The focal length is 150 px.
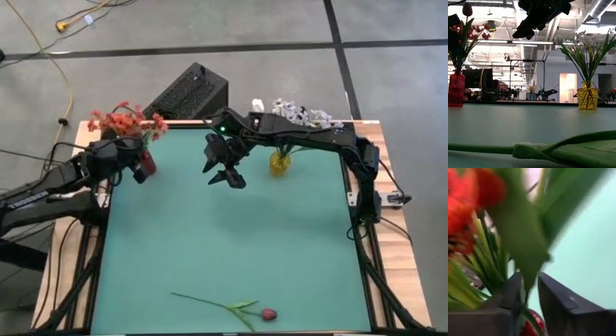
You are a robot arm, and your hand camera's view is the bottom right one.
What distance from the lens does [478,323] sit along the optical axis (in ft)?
0.113

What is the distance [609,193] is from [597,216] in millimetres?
98

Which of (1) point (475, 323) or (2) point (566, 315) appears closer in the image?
(1) point (475, 323)

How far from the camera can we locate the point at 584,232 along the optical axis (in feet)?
1.262

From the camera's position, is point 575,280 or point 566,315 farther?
point 575,280

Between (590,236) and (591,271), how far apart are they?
0.096 meters

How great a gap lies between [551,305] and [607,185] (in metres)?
0.504

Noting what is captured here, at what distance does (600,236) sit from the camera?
1.198 feet

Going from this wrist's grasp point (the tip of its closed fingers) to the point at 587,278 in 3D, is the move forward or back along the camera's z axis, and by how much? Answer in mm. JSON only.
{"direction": "forward", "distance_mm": 196}

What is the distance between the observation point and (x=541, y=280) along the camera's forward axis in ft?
0.305

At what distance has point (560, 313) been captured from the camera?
0.215ft

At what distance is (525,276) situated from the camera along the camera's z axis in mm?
101

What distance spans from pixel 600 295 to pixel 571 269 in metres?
0.074

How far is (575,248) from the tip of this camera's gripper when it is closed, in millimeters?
271

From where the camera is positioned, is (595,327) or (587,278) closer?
(595,327)

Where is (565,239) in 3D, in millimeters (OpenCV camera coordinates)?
(80, -32, 385)

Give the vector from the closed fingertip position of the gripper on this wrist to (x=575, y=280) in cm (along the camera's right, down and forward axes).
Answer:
(8.6, 3.6, 20.0)

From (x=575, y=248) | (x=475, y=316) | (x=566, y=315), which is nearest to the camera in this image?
(x=475, y=316)

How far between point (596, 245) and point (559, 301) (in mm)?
316

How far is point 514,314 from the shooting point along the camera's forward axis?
6.2 centimetres

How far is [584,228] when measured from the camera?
1.283ft

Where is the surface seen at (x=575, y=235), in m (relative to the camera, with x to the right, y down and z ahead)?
(0.105, -0.039, 0.383)

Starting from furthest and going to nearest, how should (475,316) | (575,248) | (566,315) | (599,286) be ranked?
(575,248) → (599,286) → (566,315) → (475,316)

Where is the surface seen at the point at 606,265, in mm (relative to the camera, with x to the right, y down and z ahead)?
(146, 27, 315)

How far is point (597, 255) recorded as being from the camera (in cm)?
33.5
